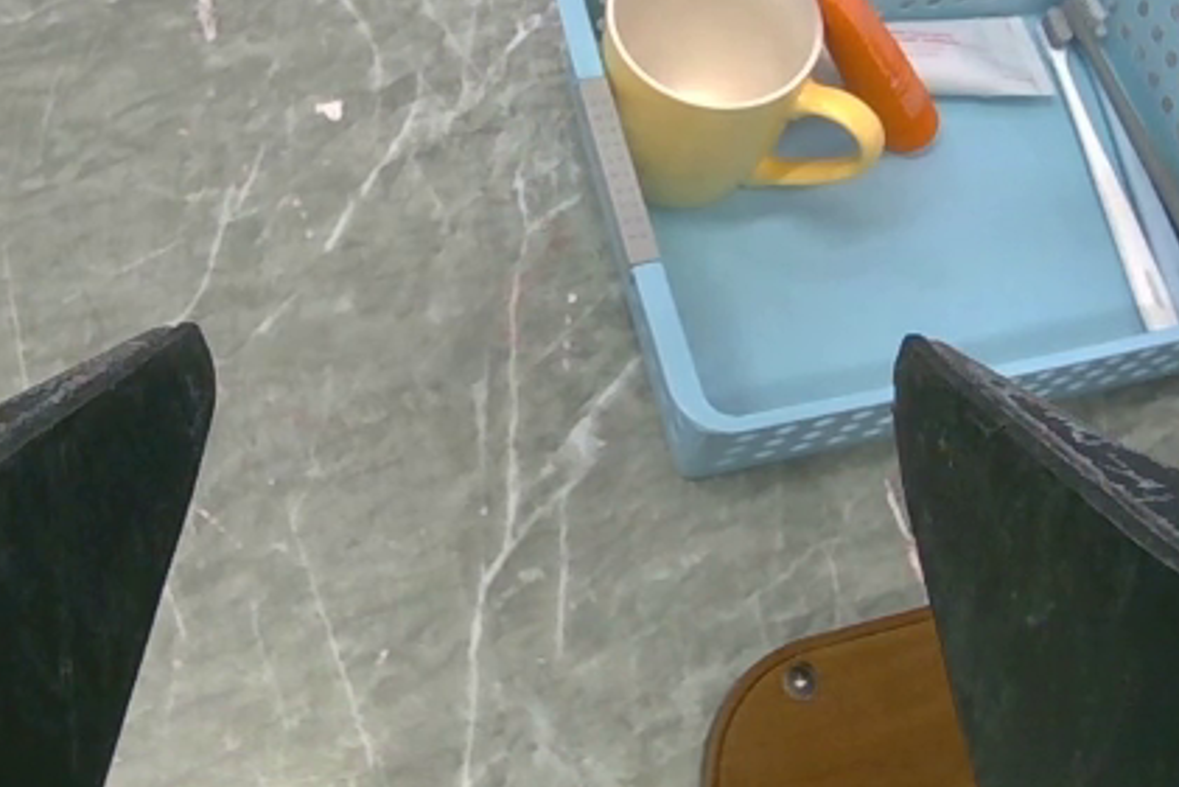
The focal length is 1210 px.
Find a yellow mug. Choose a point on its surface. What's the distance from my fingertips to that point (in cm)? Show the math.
Where the fingertips would meet: at (546, 363), depth ≈ 14.9 cm
Yellow mug: at (709, 43), depth ≈ 46.3 cm
Forward = object depth - fingertip depth = 46.3 - 14.9 = 31.4 cm
Right of the fingertips ≈ 5.0 cm
Down from the fingertips ≈ -8.5 cm
Straight-line distance = sqrt(forward^2 + right^2 + down^2) = sqrt(31.4^2 + 5.0^2 + (-8.5)^2) = 32.9 cm
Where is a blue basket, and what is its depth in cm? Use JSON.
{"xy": [950, 247], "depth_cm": 52.9}
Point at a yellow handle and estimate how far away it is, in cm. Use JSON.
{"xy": [824, 102], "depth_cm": 44.3}
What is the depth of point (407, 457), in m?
0.46
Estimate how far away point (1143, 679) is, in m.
0.08
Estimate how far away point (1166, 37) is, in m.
0.55
